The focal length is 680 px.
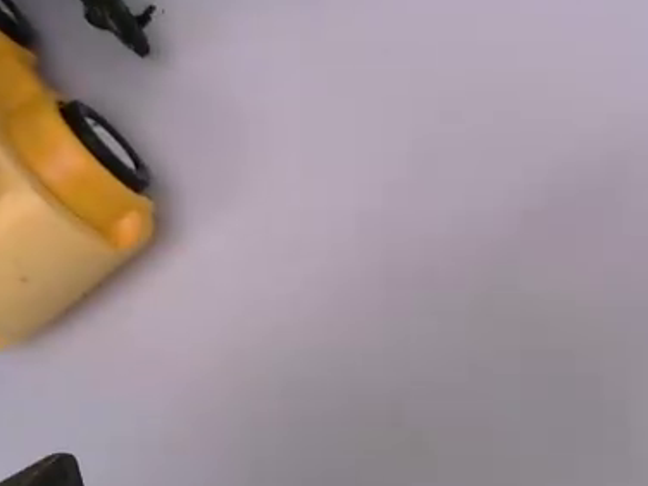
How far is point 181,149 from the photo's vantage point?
7.25 inches

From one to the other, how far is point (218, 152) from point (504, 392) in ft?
0.32

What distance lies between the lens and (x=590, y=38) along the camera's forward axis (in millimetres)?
174

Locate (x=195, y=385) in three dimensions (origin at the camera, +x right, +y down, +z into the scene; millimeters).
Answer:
(-33, 37, 181)

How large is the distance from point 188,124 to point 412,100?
0.195ft

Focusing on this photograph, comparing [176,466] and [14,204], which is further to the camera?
[176,466]

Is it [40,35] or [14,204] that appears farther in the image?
[40,35]

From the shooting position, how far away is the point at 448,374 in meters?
0.17

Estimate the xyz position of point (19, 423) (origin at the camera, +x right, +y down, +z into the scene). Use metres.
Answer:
(-0.078, 0.047, 0.185)

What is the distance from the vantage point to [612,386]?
17.0 cm

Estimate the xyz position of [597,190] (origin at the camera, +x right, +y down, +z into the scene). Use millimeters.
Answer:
(73, -14, 172)

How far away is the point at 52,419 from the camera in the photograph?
0.604 ft

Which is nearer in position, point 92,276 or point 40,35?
point 92,276

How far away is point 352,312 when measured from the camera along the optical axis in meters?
0.18

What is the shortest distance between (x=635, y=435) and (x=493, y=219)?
0.223 feet

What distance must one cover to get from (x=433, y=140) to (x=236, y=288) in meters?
0.07

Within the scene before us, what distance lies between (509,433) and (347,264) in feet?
0.20

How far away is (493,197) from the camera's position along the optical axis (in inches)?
6.90

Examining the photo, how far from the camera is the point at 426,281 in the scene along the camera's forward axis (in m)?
0.18

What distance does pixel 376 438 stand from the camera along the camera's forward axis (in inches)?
6.91
